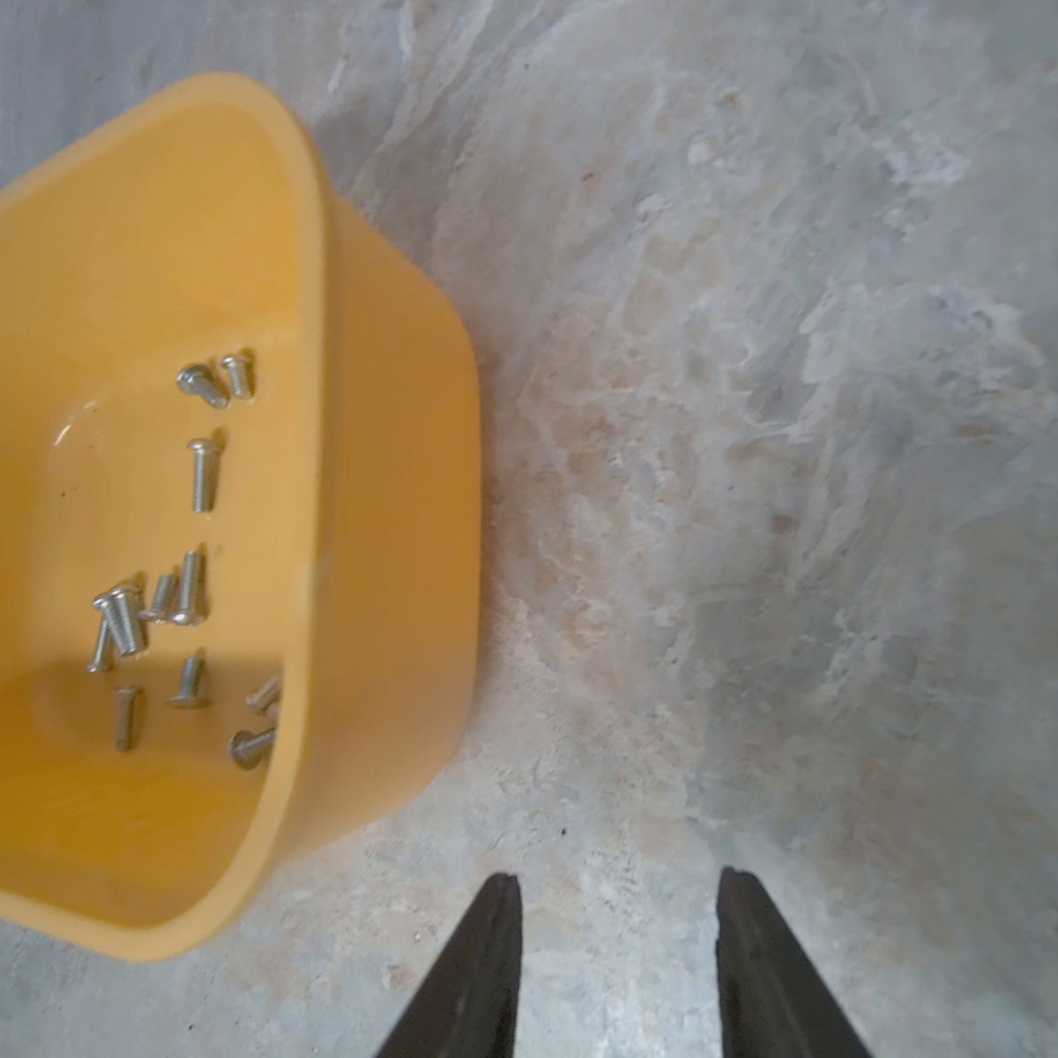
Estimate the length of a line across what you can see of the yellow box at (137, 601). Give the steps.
Actual span: about 16.4 cm
Endpoints: (132, 958), (144, 103)
Apparent span = sqrt((144 - 132)^2 + (958 - 103)^2) = 855 px
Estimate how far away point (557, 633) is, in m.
0.154
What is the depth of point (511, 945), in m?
0.084
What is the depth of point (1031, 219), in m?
0.117
